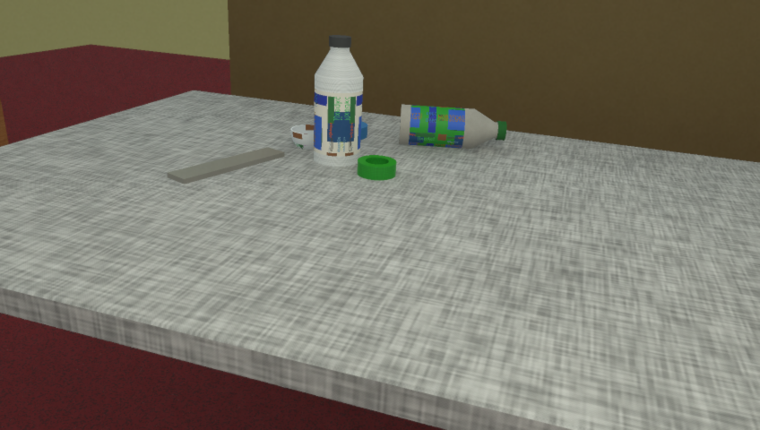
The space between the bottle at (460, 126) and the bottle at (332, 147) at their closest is 0.083m.
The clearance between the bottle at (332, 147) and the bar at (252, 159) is 0.042m.
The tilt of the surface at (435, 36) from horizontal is 90 deg.
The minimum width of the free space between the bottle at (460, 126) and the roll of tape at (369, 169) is 0.107m.
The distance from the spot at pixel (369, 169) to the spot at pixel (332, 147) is 0.072m.
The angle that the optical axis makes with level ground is 22 deg.
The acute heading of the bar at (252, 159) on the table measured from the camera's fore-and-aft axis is 36 deg.
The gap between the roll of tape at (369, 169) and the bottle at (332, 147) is 0.021m.
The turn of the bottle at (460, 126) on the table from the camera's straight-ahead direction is 89 deg.
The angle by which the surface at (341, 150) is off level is 90 deg.
